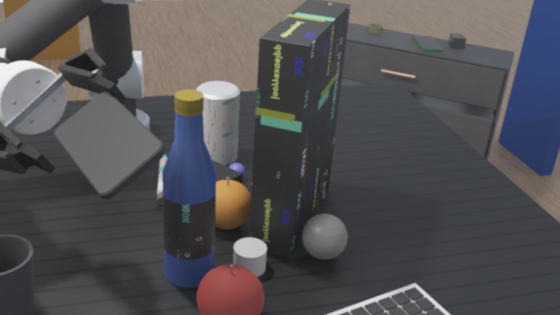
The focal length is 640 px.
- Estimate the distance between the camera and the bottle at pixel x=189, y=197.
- 27.0 inches.
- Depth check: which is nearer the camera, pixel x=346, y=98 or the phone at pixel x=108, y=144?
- The phone at pixel x=108, y=144.
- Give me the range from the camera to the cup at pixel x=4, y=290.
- 23.7 inches.
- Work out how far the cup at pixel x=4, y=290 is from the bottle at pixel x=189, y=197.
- 8.0 inches.
